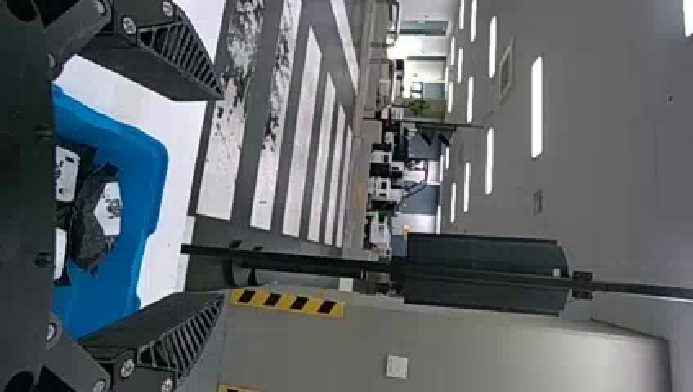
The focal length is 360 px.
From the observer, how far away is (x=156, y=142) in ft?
1.511

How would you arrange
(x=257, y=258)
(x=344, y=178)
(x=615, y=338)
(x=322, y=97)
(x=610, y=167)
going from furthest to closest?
(x=344, y=178)
(x=322, y=97)
(x=610, y=167)
(x=615, y=338)
(x=257, y=258)

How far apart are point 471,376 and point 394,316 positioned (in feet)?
1.892

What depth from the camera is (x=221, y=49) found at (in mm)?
2114

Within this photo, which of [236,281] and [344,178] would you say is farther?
[344,178]

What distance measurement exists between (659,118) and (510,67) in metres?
4.076

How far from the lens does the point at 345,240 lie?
23.123 ft

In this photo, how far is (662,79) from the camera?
225.3 centimetres

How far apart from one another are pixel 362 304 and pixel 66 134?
2.156 metres

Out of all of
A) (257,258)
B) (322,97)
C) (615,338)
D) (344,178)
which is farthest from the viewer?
(344,178)

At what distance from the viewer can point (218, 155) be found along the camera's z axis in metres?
2.173

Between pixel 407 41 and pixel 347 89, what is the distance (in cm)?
374.7

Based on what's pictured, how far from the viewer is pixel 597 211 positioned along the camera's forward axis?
291.1cm

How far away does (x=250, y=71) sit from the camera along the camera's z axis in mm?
2522

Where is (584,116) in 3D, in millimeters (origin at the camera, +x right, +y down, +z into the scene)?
(2163, -724, 3278)

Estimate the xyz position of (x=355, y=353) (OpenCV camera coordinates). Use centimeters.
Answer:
(2.2, 102.1, 226.3)

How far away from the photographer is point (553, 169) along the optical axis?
3897mm

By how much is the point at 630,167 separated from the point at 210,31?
292.0 cm

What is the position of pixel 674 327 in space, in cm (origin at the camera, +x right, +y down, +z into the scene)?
(183.6, 76.1, 201.1)

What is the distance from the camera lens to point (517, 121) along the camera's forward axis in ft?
17.565

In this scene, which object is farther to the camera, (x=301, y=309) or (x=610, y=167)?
(x=610, y=167)

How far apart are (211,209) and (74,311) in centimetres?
179.3

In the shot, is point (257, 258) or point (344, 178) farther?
point (344, 178)
